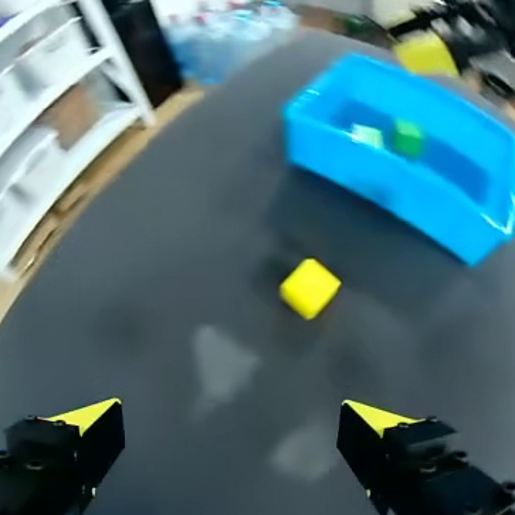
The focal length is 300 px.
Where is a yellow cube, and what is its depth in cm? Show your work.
Pixel: (311, 291)
Edge pixels: (292, 273), (326, 304)
Size in the image = sqrt((326 - 292)^2 + (304 - 273)^2) = 46 px
Real size ≈ 3.5 cm
Depth = focal length * real size / size in the image = 300 * 3.5 / 46 = 22.8 cm
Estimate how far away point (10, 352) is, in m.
0.28
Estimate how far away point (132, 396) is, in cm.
24.4
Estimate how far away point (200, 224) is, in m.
0.29
